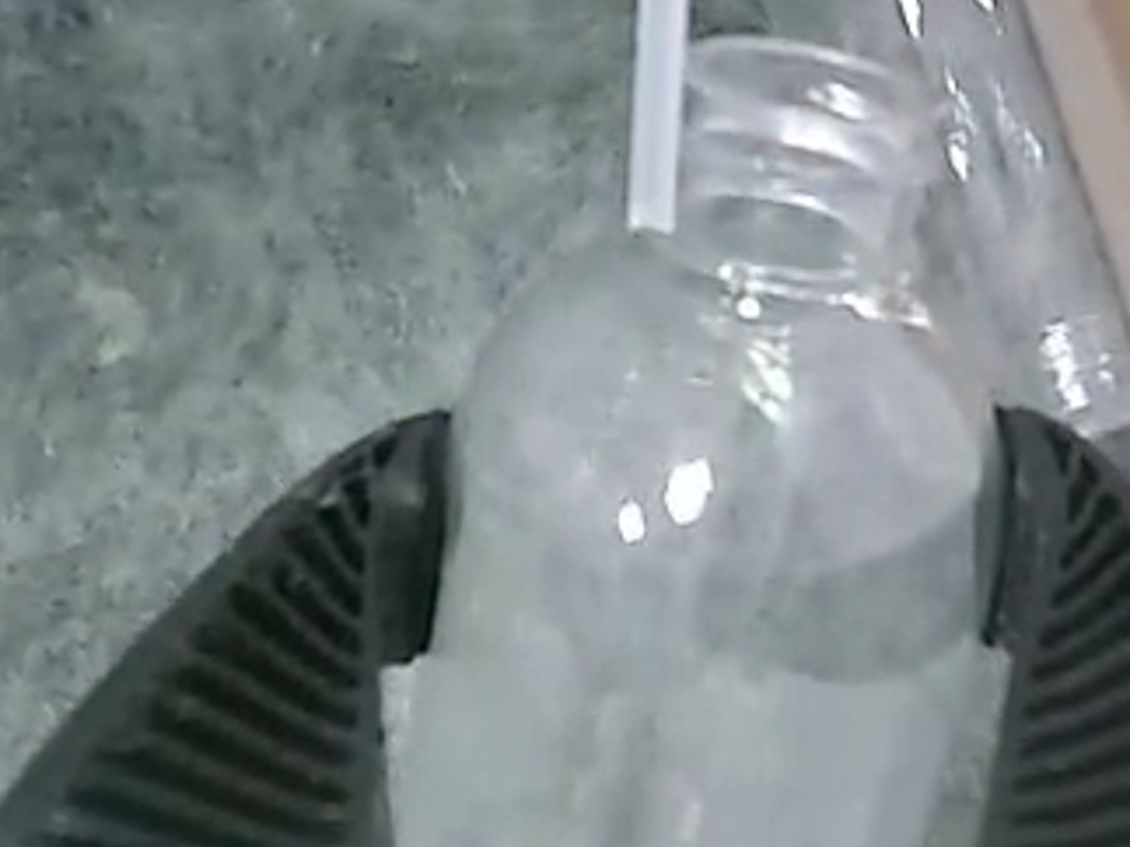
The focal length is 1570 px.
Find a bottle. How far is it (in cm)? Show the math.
Position in the image: (697, 680)
Endpoints: (458, 518), (978, 612)
Span in the image = sqrt((978 - 458)**2 + (612 - 518)**2) = 528 px
Physical span ~ 4.4 cm
Depth = focal length * physical span / span in the image = 1570 * 4.4 / 528 = 13.1 cm
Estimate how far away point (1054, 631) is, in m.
0.11
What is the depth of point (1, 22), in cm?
17.3
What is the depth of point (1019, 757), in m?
0.10
